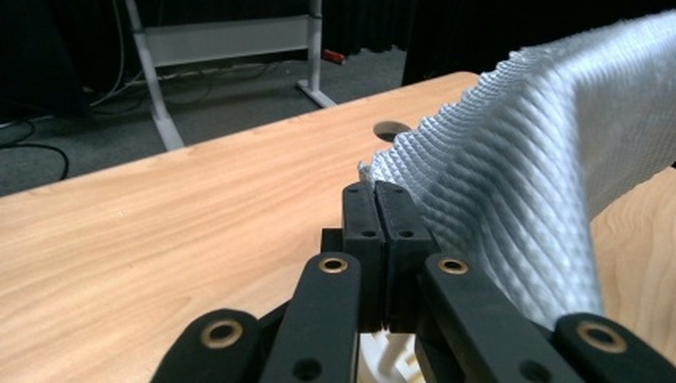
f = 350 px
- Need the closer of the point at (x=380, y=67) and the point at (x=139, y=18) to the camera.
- The point at (x=139, y=18) is closer.
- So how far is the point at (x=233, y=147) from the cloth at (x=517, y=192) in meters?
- It's about 0.318 m.
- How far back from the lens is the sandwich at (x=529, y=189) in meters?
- No sandwich in view, so I can't say.
